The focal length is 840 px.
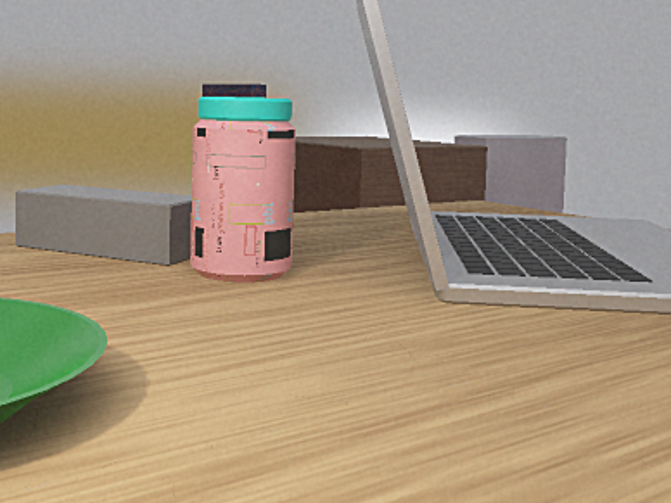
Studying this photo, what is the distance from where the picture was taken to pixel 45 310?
0.370m

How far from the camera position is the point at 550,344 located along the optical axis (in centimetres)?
43.1

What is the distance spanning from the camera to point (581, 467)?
0.291 metres

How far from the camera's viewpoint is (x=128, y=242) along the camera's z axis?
1.923 ft

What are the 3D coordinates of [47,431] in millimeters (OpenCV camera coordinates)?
(-101, 62, 297)

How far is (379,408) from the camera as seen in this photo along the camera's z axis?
1.096ft

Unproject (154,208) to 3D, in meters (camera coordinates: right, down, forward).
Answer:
(-0.125, -0.030, 0.574)

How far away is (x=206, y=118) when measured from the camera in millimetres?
526

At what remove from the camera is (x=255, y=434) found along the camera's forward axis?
30.3cm

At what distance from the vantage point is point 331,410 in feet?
1.082

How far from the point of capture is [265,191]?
0.526 metres

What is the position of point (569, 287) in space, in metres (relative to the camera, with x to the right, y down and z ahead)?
(0.136, 0.020, 0.506)
